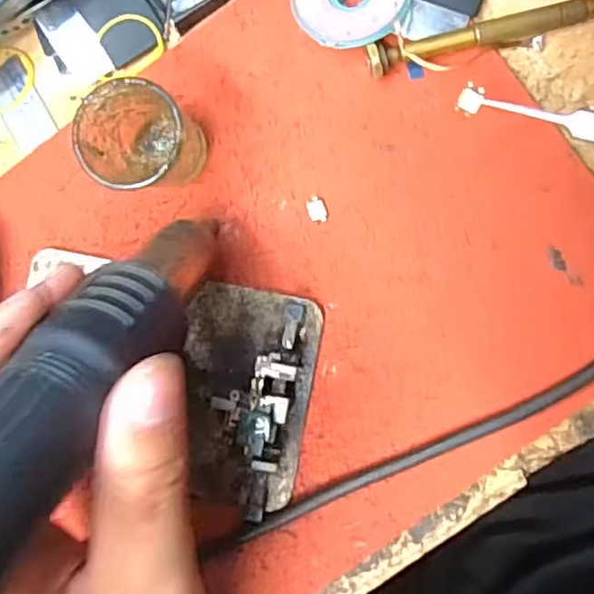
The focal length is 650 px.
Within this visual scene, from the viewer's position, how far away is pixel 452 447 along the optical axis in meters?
0.255

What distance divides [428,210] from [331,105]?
56 millimetres

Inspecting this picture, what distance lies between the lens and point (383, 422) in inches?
10.08

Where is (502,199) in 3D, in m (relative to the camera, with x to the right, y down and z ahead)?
(0.079, -0.038, 0.242)

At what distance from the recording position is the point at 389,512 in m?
0.260

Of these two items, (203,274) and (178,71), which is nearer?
(203,274)

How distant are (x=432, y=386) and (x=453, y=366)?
0.44 inches

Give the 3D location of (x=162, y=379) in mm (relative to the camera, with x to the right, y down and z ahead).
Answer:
(-34, 19, 172)

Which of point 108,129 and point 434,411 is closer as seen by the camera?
point 108,129

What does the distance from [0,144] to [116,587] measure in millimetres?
180

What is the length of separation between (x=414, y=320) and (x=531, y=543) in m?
0.252

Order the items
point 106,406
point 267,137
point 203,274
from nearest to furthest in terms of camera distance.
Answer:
point 106,406 → point 203,274 → point 267,137

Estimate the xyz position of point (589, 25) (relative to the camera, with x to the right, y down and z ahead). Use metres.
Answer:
(0.114, -0.106, 0.234)

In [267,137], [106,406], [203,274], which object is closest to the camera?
[106,406]

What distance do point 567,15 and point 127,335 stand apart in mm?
194

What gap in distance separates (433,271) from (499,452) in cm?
7.2

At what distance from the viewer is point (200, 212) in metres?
0.256

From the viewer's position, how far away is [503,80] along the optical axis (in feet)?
0.782

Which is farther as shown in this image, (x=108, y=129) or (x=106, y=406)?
(x=108, y=129)

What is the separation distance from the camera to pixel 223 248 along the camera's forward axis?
25.6cm

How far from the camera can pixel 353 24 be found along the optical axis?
228mm

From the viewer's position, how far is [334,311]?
25.5 cm

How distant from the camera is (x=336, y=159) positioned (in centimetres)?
24.8
